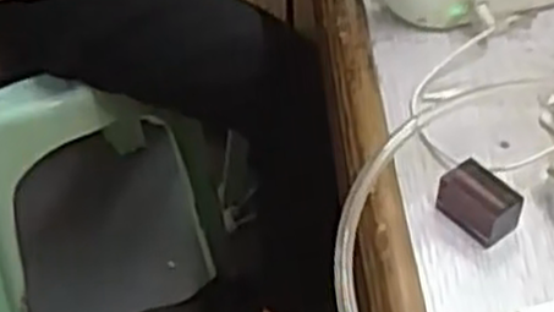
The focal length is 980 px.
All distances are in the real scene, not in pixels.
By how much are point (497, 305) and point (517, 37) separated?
20.9 centimetres

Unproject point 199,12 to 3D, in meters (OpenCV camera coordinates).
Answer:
(-0.070, -0.132, 0.939)

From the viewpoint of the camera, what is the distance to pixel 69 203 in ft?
4.932

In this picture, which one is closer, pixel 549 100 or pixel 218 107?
pixel 549 100

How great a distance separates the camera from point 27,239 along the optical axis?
146.6 cm

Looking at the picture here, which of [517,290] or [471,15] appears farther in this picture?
[471,15]

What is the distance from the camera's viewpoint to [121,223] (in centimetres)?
146.3

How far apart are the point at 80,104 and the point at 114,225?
0.503 metres

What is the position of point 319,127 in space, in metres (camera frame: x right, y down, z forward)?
(0.041, -0.027, 0.949)

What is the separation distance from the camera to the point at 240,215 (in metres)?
1.428

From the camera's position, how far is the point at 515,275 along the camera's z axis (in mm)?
479

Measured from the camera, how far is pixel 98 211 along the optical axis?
1490 mm

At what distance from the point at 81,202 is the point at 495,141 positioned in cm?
104.5

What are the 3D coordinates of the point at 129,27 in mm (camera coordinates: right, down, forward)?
(-135, -118, 942)

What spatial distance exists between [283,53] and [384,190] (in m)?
0.414

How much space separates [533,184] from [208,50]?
1.470ft

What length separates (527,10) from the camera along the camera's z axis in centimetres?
61.8

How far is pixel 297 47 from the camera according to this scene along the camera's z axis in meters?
0.888

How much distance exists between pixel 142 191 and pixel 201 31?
61.5 cm

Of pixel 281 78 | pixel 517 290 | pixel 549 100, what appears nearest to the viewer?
pixel 517 290

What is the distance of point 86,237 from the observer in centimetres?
145.0

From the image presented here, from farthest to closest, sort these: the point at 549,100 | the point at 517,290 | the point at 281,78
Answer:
the point at 281,78
the point at 549,100
the point at 517,290
